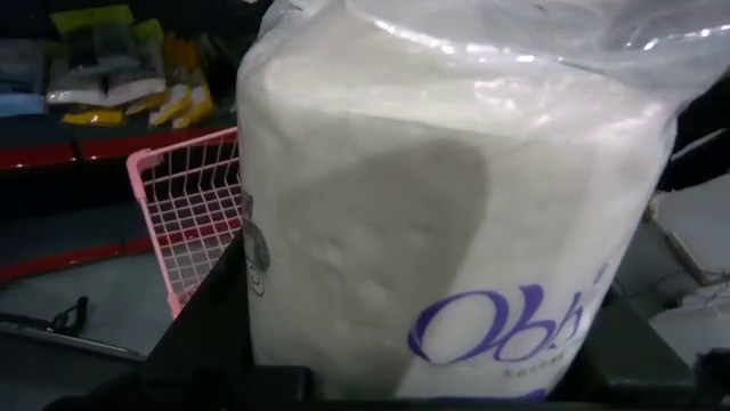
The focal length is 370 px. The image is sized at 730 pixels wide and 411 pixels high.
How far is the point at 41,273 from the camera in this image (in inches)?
40.74

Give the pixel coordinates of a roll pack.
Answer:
[457,206]

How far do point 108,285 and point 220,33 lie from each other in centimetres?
77.8

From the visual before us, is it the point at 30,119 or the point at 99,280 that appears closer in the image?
the point at 30,119

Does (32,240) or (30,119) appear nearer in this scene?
(30,119)

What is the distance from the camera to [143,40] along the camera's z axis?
859 mm

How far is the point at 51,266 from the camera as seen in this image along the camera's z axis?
1040mm

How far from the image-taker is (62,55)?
79.9cm

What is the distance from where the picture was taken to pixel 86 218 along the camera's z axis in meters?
1.092

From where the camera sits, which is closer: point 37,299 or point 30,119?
point 30,119

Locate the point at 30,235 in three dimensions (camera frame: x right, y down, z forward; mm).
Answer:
(-930, 77, 1031)

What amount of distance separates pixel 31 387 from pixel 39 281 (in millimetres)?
354

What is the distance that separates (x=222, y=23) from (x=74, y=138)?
44.6cm

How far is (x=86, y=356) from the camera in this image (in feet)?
2.800

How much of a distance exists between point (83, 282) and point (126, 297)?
0.119 meters

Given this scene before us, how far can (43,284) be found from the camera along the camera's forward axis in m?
1.024

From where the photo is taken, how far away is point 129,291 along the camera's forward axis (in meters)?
1.088

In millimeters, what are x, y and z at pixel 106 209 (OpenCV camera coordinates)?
(-777, 5, 1117)
